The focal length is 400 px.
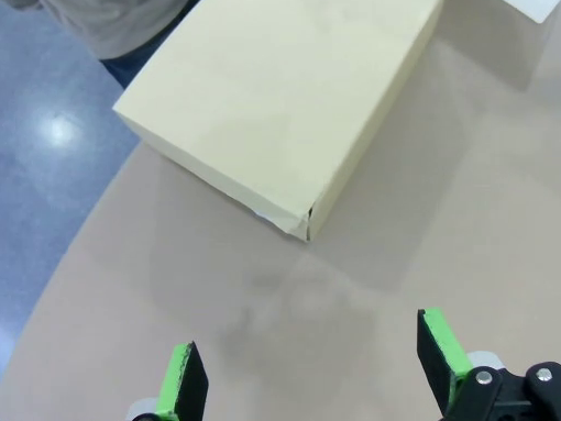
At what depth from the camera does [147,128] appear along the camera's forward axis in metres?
0.333

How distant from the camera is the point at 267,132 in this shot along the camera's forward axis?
12.90 inches

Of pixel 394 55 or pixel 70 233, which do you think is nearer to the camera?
pixel 394 55

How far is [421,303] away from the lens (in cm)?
40.8

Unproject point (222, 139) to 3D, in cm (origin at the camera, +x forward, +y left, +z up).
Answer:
(32.8, 4.8, 6.0)

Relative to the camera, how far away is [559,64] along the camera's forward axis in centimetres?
47.2

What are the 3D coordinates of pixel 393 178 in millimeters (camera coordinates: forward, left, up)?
(443, -129, 37)

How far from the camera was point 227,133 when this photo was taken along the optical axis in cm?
32.8

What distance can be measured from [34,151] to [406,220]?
1.566 m

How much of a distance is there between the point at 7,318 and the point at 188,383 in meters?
1.605

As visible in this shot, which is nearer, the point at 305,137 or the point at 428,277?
the point at 305,137

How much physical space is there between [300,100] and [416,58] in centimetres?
21.0

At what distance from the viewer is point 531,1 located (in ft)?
1.527

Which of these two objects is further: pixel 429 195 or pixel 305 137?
pixel 429 195

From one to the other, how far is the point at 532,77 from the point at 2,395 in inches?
33.97

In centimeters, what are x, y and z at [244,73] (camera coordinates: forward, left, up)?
(34.2, 3.2, 12.3)

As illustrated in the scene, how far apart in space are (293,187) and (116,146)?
128.6cm

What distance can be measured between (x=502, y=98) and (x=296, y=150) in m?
0.329

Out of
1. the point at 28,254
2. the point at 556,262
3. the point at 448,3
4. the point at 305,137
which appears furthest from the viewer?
the point at 28,254

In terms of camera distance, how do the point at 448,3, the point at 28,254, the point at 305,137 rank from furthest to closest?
the point at 28,254 > the point at 448,3 > the point at 305,137

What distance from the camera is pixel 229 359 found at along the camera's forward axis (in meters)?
0.408

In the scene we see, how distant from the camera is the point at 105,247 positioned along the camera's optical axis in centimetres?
44.6

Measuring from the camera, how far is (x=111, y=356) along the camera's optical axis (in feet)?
1.362
